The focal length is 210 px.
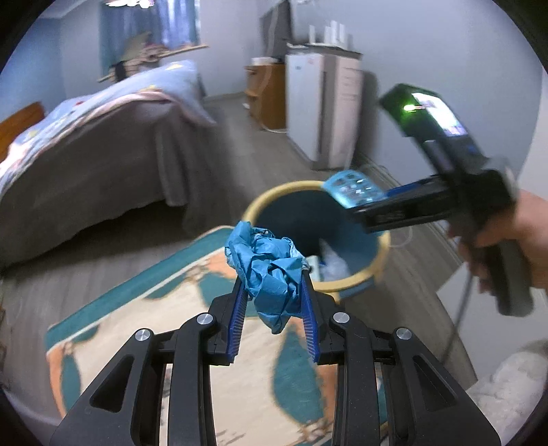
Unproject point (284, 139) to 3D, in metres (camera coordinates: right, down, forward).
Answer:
(0.065, -0.560, 1.284)

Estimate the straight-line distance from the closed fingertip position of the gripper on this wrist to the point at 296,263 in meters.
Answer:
0.024

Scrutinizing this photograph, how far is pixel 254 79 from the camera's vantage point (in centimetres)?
124.0

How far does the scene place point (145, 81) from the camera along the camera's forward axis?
45.7 centimetres

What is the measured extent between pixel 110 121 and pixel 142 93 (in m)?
0.127

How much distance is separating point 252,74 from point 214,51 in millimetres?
1607

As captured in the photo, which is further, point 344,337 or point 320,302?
point 320,302

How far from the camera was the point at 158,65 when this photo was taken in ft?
6.070

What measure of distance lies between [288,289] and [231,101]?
2816 millimetres

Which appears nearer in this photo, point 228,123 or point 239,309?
point 239,309

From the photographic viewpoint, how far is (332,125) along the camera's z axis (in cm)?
84.1

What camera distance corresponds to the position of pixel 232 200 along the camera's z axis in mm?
842

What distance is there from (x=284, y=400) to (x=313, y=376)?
0.157ft

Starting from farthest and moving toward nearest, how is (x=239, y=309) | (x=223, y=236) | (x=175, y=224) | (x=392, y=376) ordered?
1. (x=175, y=224)
2. (x=223, y=236)
3. (x=239, y=309)
4. (x=392, y=376)

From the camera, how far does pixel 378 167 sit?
0.884 m

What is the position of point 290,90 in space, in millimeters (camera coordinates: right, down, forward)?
(86, -722, 949)

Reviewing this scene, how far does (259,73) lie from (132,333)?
147.6 centimetres

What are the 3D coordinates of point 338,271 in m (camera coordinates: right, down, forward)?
(0.151, 0.104, 0.474)

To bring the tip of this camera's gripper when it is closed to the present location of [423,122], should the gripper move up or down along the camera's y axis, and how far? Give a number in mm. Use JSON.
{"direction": "up", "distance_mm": 103}

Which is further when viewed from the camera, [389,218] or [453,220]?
[389,218]

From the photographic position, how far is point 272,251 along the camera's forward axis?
0.397 ft

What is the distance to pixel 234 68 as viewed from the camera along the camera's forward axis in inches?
89.68

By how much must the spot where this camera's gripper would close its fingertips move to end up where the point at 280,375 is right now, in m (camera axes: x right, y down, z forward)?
(0.008, 0.147, 0.083)

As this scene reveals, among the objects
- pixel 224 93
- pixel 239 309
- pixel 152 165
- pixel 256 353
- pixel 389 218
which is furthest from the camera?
pixel 224 93

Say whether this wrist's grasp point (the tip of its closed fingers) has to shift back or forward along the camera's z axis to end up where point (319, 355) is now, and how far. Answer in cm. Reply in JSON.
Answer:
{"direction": "back", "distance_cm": 6.6}

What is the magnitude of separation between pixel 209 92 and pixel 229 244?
312.6 centimetres

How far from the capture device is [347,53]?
61.3 cm
